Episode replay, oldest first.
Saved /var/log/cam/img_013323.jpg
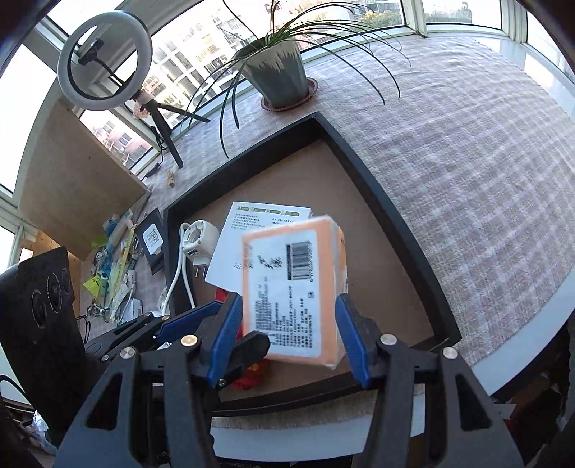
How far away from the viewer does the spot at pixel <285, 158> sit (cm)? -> 35.0 centimeters.
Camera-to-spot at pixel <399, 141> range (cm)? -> 28.2 centimeters.
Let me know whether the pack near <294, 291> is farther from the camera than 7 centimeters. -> Yes.
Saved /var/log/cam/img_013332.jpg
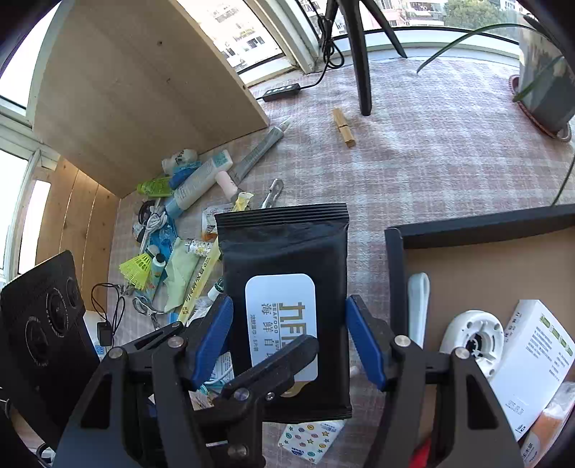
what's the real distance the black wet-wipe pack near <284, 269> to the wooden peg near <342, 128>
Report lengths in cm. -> 19.9 centimeters.
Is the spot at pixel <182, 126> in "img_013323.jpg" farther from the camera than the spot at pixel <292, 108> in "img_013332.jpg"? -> Yes.
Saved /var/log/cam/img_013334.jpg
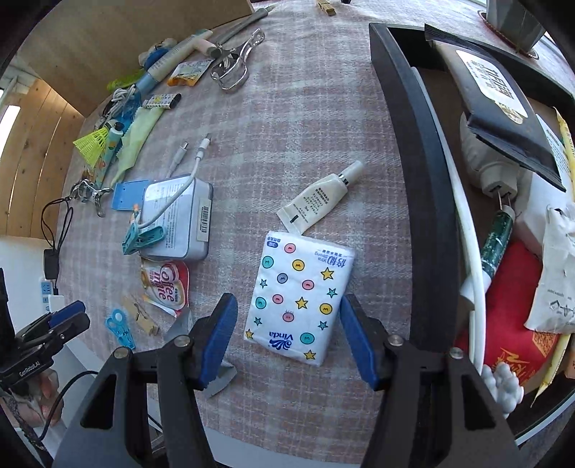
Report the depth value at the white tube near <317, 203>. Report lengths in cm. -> 14.6 centimeters.
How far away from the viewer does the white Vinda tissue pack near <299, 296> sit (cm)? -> 12.1 centimeters.
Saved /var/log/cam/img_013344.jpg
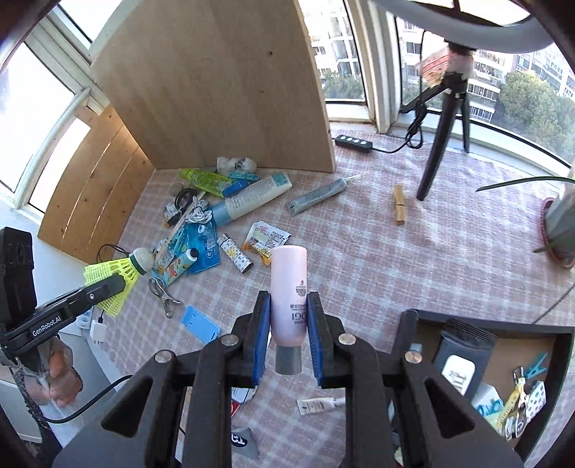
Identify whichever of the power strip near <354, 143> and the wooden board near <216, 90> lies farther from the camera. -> The power strip.
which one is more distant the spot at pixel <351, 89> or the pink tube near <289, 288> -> The spot at pixel <351, 89>.
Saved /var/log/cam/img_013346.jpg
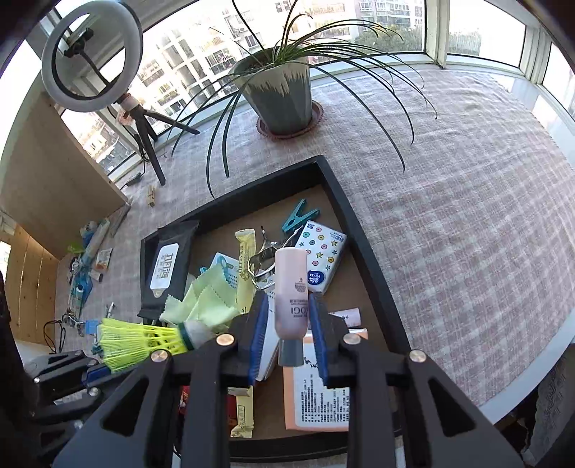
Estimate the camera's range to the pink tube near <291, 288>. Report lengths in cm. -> 11.8 centimeters.
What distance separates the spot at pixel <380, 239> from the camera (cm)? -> 26.7 centimeters.
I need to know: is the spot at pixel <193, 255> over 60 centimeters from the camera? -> No.
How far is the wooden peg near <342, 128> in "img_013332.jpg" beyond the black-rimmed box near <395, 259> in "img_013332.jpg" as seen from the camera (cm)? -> 8.4 centimeters.
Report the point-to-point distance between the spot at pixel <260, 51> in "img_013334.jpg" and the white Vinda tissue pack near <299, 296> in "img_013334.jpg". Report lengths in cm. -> 25.9 centimeters.
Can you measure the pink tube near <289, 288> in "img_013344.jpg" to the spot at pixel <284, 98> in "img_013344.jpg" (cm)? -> 26.2 centimeters.
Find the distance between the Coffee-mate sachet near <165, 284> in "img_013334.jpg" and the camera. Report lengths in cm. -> 16.9 centimeters.
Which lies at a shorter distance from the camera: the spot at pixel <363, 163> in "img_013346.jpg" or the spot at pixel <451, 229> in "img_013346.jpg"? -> The spot at pixel <451, 229> in "img_013346.jpg".
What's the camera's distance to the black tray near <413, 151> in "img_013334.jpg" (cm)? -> 10.7 centimeters.
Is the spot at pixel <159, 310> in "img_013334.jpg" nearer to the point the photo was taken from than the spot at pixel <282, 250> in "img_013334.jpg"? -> No.
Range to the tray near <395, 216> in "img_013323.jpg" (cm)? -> 20.5 centimeters.
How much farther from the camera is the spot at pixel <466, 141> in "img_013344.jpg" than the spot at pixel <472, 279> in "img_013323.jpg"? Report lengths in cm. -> 5.6 centimeters.
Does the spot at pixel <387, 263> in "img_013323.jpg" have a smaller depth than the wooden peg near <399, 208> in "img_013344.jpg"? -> Yes.
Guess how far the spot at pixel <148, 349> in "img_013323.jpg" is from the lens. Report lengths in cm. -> 12.8 centimeters.
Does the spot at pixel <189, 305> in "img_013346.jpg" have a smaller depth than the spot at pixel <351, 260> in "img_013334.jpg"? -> No.
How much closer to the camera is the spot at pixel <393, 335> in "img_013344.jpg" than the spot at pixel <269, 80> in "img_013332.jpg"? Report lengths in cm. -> 9.9 centimeters.
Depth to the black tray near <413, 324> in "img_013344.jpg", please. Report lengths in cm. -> 18.9 centimeters.
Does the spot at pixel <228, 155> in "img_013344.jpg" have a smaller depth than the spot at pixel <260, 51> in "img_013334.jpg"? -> No.
